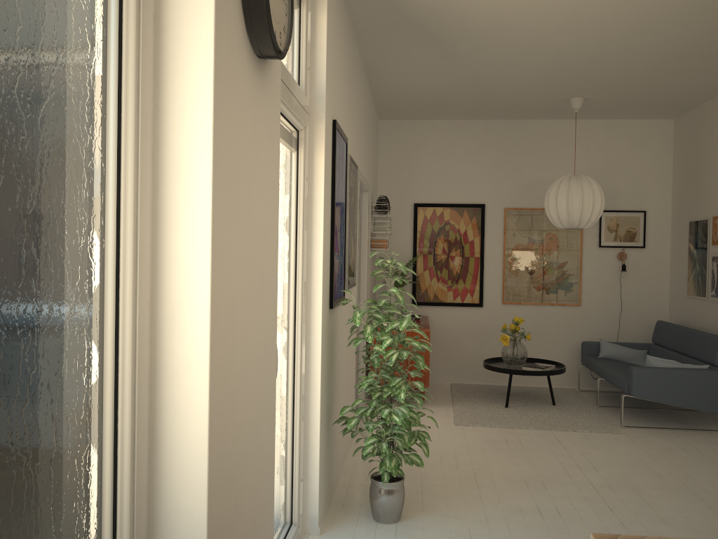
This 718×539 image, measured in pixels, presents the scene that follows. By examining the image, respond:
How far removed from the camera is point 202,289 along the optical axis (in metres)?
1.41

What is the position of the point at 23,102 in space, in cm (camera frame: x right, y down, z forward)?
(-54, -26, 101)

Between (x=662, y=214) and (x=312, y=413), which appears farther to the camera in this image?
(x=662, y=214)

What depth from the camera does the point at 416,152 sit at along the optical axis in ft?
22.7

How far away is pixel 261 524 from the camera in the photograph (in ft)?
6.31

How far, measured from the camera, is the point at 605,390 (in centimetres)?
660

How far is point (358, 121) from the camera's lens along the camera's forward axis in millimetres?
4663

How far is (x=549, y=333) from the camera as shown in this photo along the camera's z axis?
6.80 metres

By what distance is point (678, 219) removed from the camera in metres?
6.48

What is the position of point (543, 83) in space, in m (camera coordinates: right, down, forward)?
(1.59, -1.57, 5.36)

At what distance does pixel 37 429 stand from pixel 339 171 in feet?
8.49

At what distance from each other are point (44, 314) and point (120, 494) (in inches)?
19.2

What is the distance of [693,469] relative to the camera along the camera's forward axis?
4152 mm

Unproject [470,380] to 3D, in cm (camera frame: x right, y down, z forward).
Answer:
(123, 127, 688)

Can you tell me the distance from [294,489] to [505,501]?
131 cm

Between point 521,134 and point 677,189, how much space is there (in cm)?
171

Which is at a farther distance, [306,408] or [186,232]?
[306,408]

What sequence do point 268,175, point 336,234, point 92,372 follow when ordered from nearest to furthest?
point 92,372 < point 268,175 < point 336,234

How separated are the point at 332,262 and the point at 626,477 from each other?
7.91 ft

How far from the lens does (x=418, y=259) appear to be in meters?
6.91

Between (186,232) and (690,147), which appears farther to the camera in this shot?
(690,147)

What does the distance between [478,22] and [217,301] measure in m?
3.23

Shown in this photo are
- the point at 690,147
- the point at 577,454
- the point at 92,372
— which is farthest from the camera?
the point at 690,147
